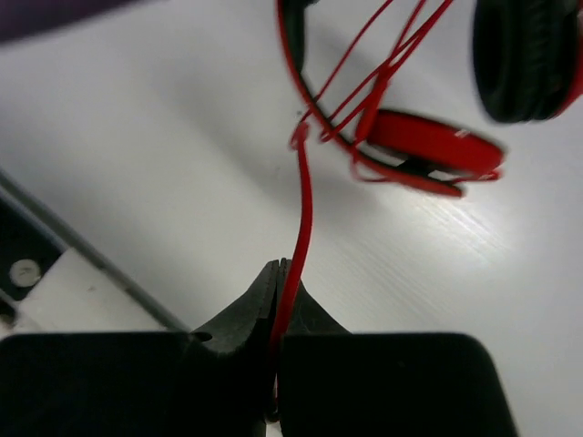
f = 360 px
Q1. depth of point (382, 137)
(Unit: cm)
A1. 19 centimeters

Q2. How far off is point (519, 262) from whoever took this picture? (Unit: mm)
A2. 361 millimeters

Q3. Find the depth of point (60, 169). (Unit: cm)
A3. 38 centimeters

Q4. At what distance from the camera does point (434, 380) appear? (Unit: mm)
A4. 31 millimeters

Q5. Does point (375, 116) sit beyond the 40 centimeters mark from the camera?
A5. No

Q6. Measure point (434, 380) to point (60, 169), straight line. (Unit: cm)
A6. 44 centimeters

